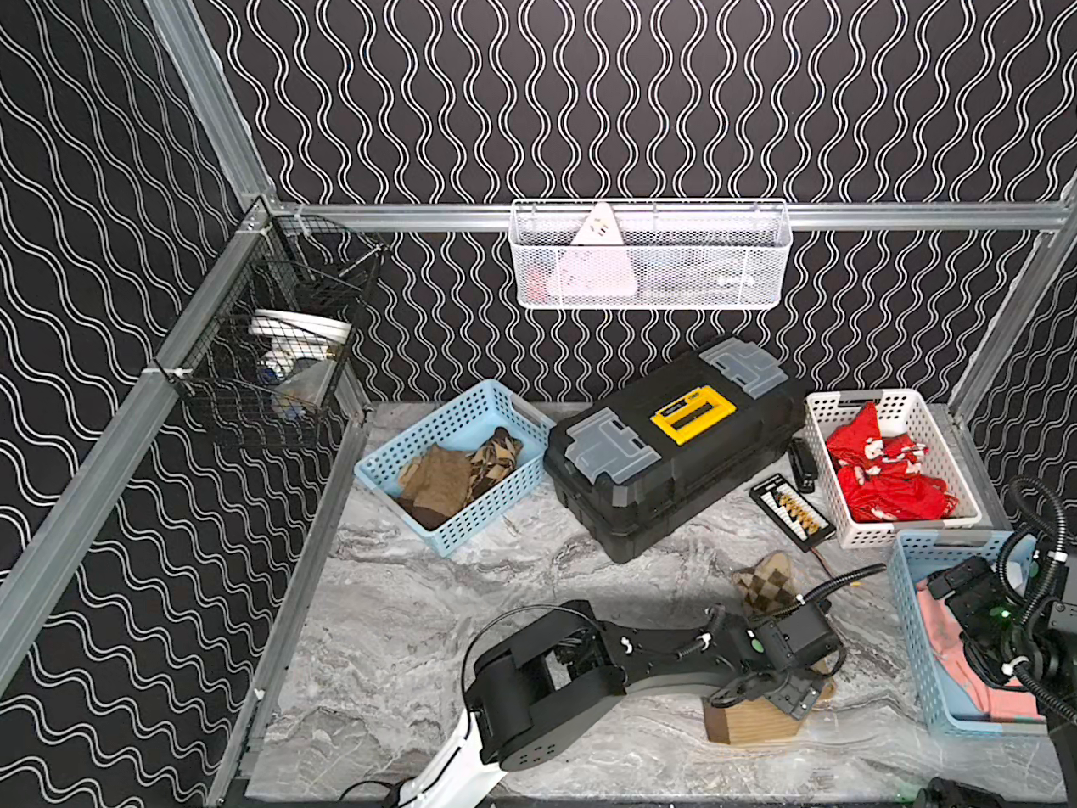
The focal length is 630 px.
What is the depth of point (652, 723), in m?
0.86
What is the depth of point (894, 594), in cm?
96.5
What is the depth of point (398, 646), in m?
0.92
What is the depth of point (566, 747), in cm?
52.4
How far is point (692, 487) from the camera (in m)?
0.97
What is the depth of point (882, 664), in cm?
90.9
